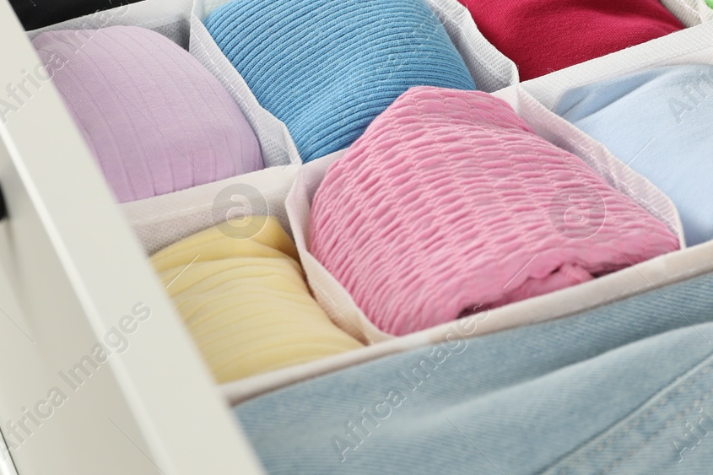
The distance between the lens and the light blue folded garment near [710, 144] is 64.0 cm.
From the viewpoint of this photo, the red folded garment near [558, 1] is 72.3 cm away.
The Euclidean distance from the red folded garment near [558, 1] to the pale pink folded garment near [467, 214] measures 14.5 cm.
